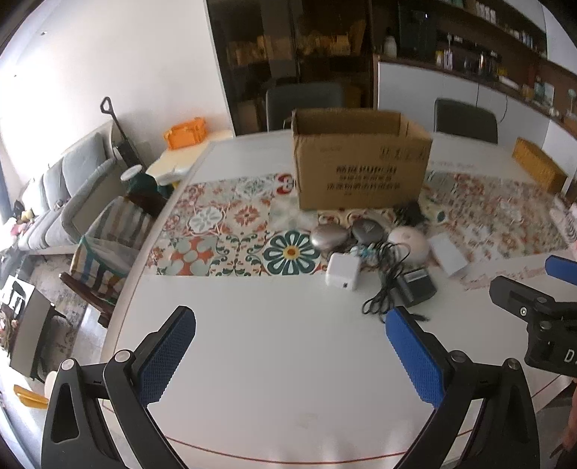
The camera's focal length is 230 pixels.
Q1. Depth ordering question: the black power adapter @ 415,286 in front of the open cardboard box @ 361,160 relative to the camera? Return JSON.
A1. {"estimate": true}

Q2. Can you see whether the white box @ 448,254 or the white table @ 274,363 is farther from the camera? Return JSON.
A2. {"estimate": "white box"}

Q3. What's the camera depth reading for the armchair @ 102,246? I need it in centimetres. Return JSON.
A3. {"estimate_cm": 39.1}

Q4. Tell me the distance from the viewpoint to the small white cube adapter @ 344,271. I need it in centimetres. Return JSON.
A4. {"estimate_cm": 30.0}

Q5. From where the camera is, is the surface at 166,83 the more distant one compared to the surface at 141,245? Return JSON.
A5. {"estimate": true}

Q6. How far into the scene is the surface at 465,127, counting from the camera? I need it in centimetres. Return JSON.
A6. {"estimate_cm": 65.3}

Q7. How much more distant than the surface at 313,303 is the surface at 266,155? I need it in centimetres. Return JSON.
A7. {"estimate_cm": 32.4}

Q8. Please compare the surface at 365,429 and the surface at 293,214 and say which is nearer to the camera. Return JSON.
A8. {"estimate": "surface at 365,429"}

